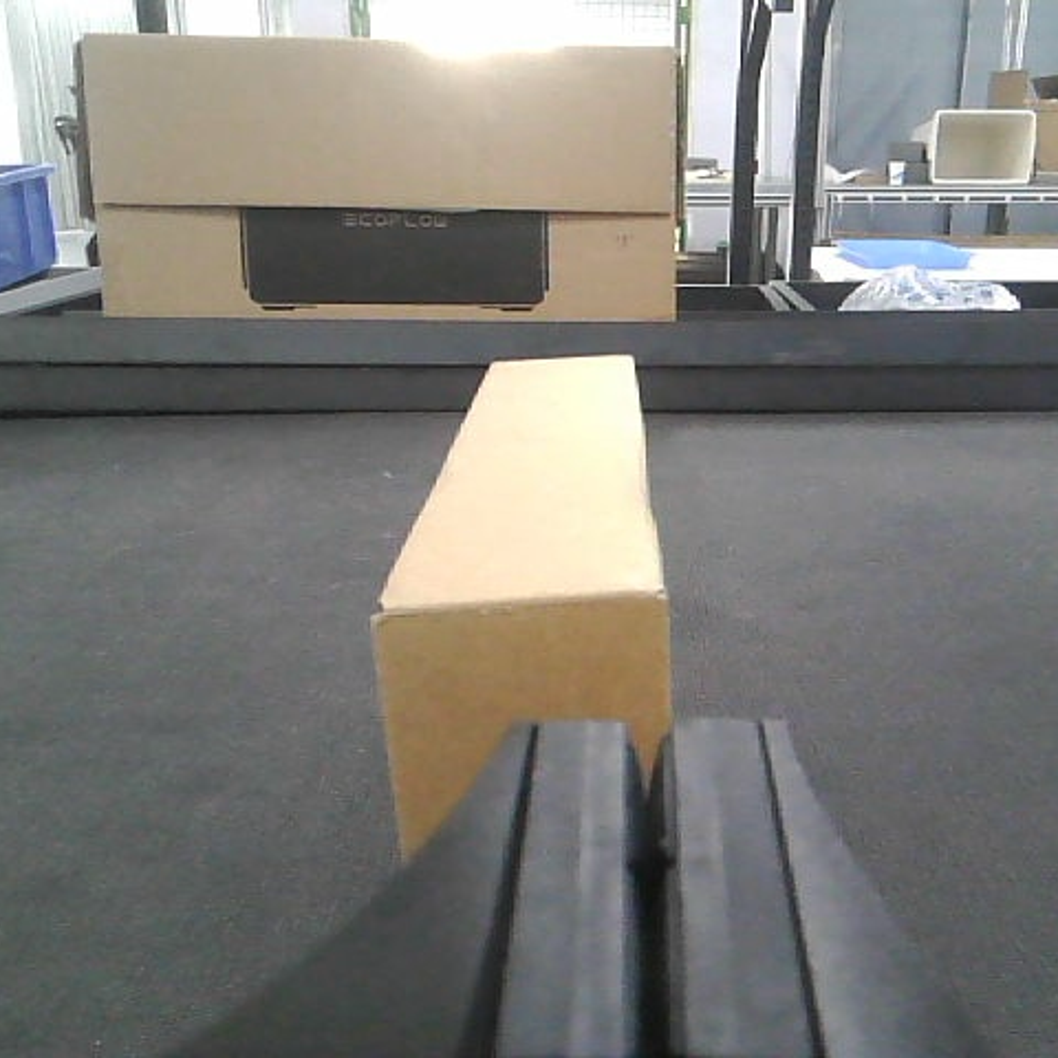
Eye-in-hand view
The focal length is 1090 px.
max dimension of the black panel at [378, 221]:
0.24 meters
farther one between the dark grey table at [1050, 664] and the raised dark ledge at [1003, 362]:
the raised dark ledge
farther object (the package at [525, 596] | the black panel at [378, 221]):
the black panel
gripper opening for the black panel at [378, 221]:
0.08 meters
